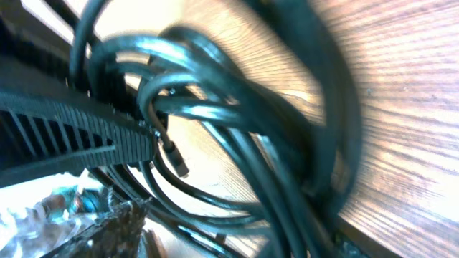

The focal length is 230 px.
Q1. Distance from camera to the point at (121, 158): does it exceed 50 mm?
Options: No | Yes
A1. Yes

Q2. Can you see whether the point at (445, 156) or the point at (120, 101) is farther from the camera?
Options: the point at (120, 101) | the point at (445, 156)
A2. the point at (445, 156)

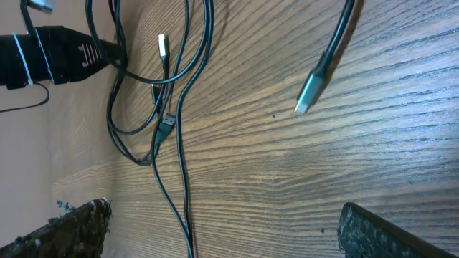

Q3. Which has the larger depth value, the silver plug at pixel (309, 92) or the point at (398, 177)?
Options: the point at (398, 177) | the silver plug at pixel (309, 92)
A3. the silver plug at pixel (309, 92)

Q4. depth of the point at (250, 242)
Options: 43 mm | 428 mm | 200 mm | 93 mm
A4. 200 mm

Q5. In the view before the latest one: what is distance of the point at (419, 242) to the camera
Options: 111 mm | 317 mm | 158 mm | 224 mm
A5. 158 mm

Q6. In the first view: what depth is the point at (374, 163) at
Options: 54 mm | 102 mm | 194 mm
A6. 194 mm

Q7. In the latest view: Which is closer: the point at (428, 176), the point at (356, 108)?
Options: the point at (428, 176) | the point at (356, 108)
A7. the point at (428, 176)

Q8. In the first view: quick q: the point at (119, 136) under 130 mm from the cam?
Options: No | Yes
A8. Yes

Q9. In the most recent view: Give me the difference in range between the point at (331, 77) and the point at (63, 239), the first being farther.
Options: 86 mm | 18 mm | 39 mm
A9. 86 mm

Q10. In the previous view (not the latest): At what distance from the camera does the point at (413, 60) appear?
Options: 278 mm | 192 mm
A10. 192 mm

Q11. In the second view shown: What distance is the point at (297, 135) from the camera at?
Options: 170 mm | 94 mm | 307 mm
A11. 170 mm

